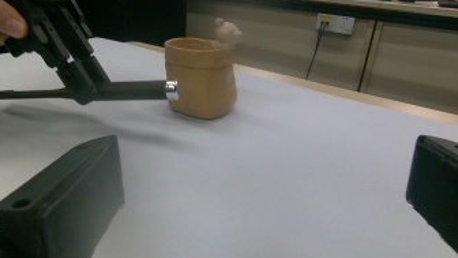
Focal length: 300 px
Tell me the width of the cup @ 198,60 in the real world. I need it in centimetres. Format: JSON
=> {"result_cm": 7}
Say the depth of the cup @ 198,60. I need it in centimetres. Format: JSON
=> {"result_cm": 31}
